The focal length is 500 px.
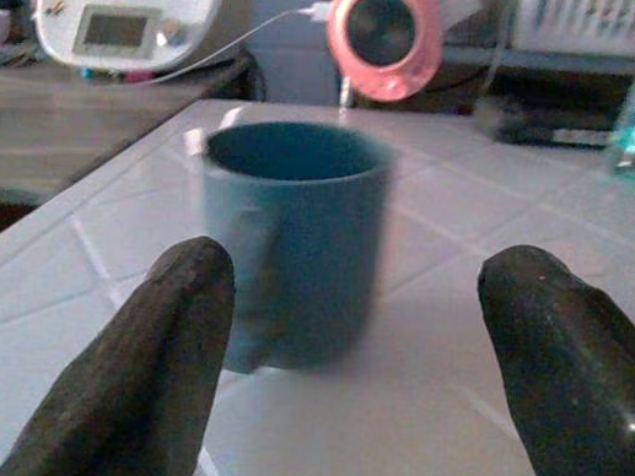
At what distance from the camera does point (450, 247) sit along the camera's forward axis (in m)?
0.320

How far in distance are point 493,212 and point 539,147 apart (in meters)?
0.198

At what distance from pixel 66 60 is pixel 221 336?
777 millimetres

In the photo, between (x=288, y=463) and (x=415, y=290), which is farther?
(x=415, y=290)

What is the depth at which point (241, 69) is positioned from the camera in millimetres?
849

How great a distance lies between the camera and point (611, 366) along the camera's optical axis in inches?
2.48

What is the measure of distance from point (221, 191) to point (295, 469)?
3.87 inches

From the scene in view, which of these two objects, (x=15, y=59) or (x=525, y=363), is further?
(x=15, y=59)

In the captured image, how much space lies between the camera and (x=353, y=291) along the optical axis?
19.9 centimetres

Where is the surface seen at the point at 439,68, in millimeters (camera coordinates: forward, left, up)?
(659, -162, 226)

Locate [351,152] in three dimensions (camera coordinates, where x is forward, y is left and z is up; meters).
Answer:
(0.231, -0.016, 0.040)

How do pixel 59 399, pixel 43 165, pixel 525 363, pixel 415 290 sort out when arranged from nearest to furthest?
pixel 59 399
pixel 525 363
pixel 415 290
pixel 43 165

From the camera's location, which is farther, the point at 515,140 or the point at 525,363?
the point at 515,140

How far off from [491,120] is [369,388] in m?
0.410

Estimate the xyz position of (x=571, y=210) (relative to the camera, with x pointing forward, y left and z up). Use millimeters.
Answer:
(382, -196, 21)

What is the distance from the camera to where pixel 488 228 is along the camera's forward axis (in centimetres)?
34.6

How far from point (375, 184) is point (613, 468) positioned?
13.3 cm

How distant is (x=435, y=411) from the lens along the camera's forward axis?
0.197 metres

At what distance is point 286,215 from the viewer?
6.66 inches

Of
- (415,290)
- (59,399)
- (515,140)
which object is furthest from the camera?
(515,140)

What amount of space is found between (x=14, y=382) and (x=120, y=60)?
0.625 meters

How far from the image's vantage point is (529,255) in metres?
0.091

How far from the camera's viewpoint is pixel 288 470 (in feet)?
0.552
